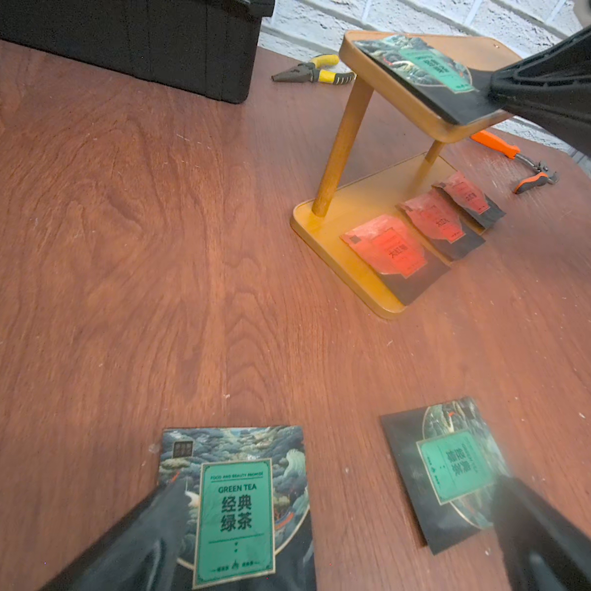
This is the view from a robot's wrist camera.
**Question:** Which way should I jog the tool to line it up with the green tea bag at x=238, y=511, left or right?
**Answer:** Left.

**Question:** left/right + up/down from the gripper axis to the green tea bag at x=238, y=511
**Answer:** 5.5cm to the left and 8.1cm down.

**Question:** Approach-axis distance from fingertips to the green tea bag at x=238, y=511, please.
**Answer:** 4.7cm.

